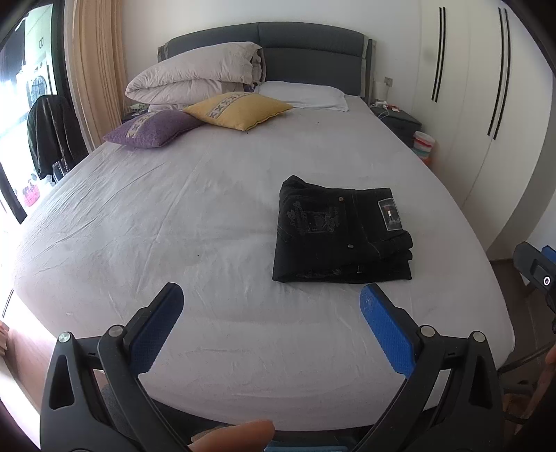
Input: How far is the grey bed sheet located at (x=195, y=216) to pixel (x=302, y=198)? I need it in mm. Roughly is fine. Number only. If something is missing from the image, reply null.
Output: 232
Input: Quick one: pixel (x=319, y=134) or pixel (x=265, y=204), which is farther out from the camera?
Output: pixel (x=319, y=134)
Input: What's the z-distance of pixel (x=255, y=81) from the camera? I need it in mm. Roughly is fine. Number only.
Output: 1409
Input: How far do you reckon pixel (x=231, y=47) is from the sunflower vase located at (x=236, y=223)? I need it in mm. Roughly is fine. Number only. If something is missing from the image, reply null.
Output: null
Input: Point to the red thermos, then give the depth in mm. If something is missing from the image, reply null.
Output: null
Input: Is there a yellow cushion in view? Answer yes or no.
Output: Yes.
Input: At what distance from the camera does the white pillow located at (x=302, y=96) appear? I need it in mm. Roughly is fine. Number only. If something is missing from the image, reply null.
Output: 1316
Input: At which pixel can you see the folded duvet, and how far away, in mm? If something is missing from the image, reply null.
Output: (x=195, y=78), 1172 millimeters
